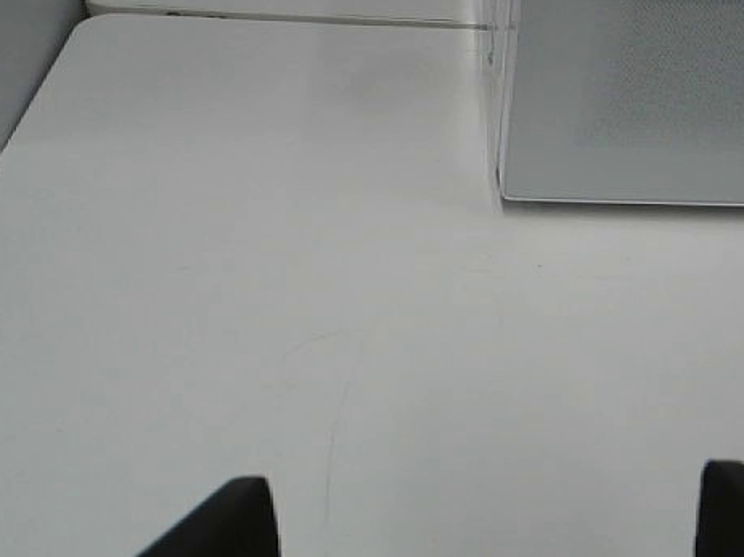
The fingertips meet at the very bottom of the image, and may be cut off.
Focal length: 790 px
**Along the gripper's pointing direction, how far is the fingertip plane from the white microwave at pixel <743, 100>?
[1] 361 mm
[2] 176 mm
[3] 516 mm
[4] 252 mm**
[1] 361 mm

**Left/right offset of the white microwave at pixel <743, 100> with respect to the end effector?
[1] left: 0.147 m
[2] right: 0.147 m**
[2] right: 0.147 m

